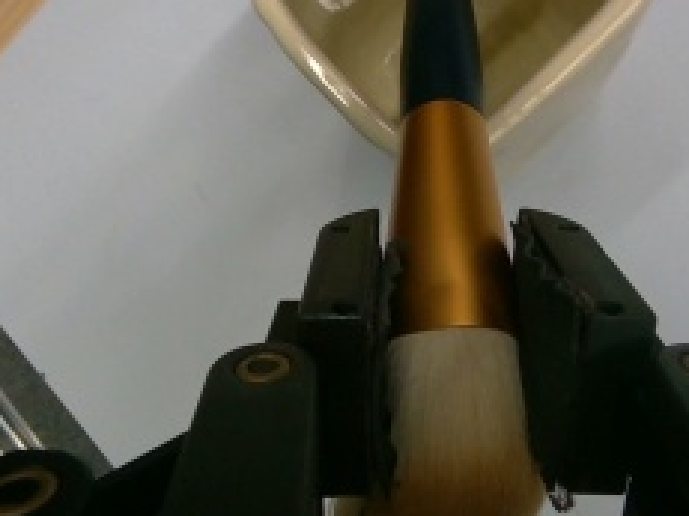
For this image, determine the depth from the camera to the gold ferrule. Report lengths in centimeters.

Approximately 10 cm.

